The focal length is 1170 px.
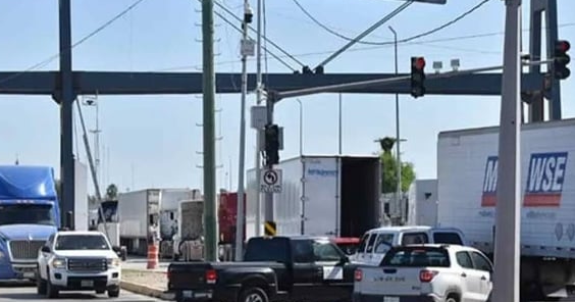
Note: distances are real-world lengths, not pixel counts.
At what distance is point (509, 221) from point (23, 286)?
27636mm

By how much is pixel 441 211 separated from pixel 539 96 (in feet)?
40.9

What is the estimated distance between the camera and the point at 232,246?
1996 inches

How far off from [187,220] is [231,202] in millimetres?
4655

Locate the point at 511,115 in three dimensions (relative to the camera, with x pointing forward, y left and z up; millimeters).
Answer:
(12931, -2478, 389)

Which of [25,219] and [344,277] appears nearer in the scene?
[344,277]

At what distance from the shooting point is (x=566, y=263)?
24.3m

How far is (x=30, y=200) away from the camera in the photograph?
125 feet

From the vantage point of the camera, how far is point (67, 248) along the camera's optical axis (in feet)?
106

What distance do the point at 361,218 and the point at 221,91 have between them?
15.8 metres

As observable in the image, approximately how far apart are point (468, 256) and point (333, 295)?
3326 mm

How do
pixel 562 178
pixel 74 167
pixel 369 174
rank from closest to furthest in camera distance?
1. pixel 562 178
2. pixel 369 174
3. pixel 74 167

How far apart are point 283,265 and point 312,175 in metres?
13.1

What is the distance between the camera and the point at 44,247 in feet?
109

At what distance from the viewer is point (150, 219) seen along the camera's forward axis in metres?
68.8

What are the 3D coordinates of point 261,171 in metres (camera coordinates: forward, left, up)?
(31.32, 0.70, -0.56)

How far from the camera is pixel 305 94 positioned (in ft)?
104

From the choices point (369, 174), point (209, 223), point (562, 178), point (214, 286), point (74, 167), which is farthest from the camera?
point (74, 167)

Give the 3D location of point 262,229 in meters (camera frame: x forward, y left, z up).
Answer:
(40.21, 0.86, -2.69)

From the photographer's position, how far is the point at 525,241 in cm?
2451

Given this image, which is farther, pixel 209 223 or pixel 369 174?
pixel 369 174

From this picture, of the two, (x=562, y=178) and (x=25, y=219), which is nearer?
(x=562, y=178)

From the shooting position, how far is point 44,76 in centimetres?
4885
